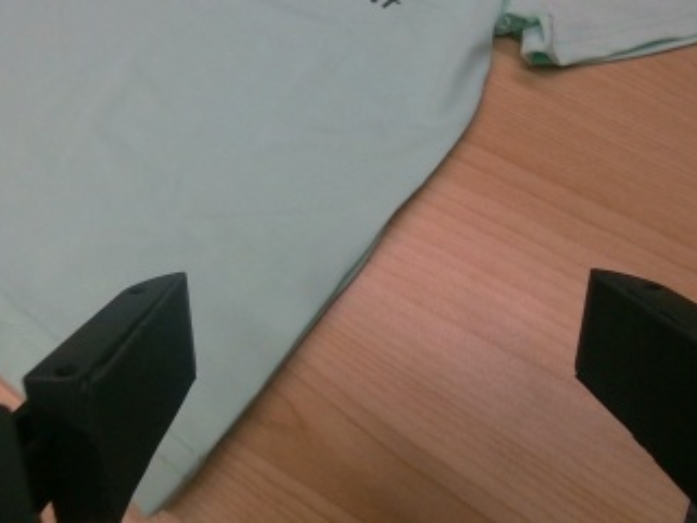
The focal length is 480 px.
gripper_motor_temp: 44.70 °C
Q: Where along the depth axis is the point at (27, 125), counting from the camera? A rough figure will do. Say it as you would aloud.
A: eight inches
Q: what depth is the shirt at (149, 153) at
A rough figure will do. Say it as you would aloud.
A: seven inches
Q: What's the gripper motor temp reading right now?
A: The gripper motor temperature reads 44.70 °C.
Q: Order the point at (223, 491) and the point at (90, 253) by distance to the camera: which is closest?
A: the point at (223, 491)
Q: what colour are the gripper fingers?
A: The gripper fingers are black.
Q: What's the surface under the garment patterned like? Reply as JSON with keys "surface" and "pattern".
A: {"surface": "table", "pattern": "wood grain"}
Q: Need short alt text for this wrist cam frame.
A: Shirt lying flat between gripper fingers
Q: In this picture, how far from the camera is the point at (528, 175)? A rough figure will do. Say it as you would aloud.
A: eight inches
